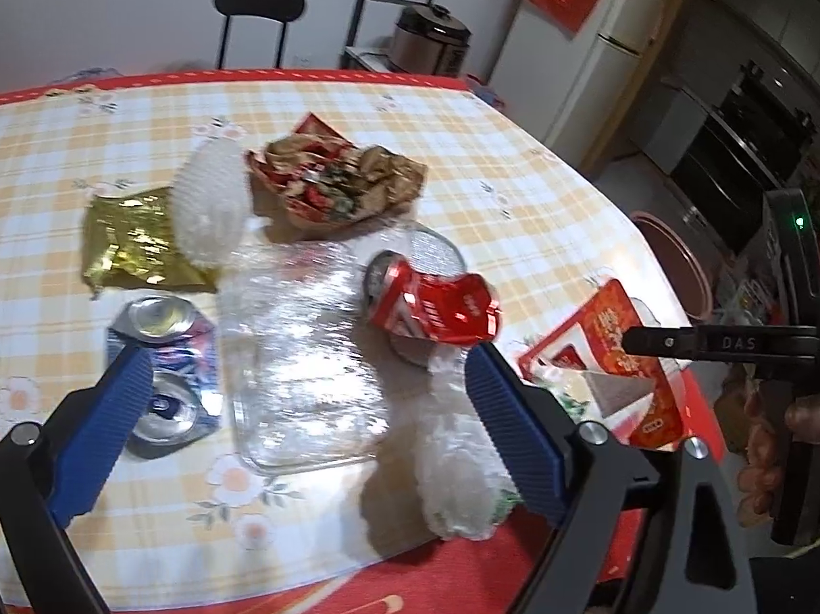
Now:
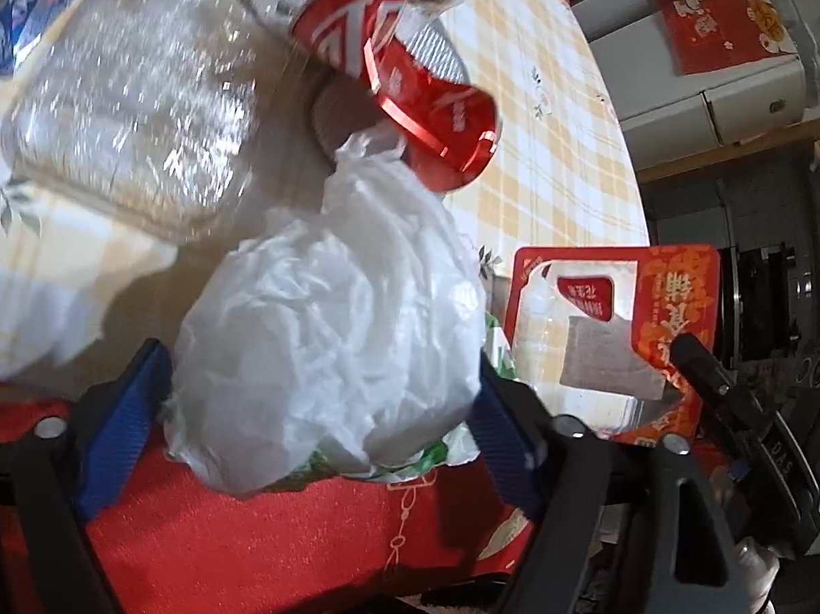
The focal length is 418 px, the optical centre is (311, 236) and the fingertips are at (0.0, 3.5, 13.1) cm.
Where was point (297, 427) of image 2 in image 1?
[490, 477]
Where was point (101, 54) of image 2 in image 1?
[264, 387]
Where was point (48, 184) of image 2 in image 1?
[289, 471]
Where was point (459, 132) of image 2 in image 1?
[477, 316]
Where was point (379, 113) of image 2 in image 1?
[437, 341]
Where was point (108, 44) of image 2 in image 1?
[263, 379]
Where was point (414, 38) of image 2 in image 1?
[413, 253]
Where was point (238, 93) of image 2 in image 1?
[356, 367]
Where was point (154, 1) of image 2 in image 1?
[268, 338]
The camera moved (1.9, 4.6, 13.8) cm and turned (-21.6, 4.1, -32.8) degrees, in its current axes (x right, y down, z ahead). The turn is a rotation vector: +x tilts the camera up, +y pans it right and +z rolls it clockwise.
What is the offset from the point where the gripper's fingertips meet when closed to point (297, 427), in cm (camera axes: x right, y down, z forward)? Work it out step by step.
In image 1: (490, 477)
Lens distortion: too large to triangulate
Estimated depth ~ 8.1 cm
Right of the camera ~ -0.3 cm
Down from the camera ~ 4.0 cm
Offset = (right, down, depth) - fingertips = (-0.3, 4.0, 8.1) - (0.0, 3.5, 13.1) = (-0.3, 0.5, -5.0) cm
Would the fingertips close on that exact spot? maybe
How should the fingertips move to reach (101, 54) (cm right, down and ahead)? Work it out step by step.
In image 1: (264, 387)
Lens distortion: too large to triangulate
Estimated depth ~ 14.5 cm
Right of the camera ~ -8.7 cm
Down from the camera ~ -7.5 cm
Offset = (right, down, depth) - fingertips = (-8.7, -7.5, 14.5) - (0.0, 3.5, 13.1) = (-8.7, -11.0, 1.4) cm
Would the fingertips close on that exact spot? no
